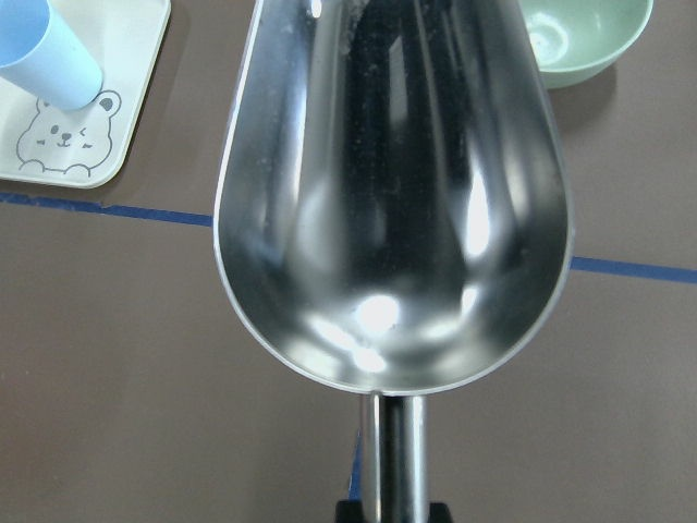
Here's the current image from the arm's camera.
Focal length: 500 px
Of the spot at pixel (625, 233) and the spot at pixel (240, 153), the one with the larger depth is the spot at pixel (625, 233).
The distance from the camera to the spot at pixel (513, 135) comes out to 14.5 cm.
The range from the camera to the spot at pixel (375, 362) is 13.6 cm.
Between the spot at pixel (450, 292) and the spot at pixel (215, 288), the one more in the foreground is the spot at pixel (450, 292).
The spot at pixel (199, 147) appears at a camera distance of 44.5 cm.
